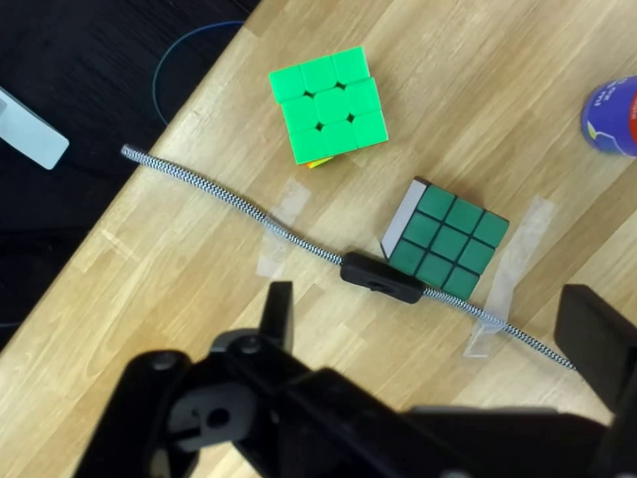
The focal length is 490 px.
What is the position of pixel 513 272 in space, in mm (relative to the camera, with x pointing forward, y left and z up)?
(348, -142, -24)

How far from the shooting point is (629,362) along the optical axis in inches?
4.70

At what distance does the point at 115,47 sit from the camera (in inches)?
40.63

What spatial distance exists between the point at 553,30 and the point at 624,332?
25.7 cm

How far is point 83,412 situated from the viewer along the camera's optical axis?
38.3 centimetres

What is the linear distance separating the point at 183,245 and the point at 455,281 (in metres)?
0.191

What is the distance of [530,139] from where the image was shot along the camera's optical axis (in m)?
0.328

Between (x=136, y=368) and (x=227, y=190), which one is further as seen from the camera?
(x=227, y=190)

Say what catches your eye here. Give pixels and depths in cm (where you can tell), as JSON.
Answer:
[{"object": "black cord switch", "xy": [382, 277]}, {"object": "dark green cube", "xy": [450, 241], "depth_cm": 28.7}]

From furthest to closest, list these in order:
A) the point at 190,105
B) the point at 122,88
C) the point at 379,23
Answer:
the point at 122,88, the point at 190,105, the point at 379,23

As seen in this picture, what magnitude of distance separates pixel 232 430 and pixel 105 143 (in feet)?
3.516

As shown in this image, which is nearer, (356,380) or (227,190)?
(227,190)

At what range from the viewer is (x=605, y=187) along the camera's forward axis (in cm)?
33.2

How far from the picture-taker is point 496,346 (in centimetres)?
35.9

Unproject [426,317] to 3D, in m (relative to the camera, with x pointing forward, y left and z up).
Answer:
(0.356, -0.080, -0.058)

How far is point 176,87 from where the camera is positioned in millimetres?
1040

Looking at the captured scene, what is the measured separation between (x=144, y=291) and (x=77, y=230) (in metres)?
0.840

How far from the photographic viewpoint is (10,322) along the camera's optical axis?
3.729ft
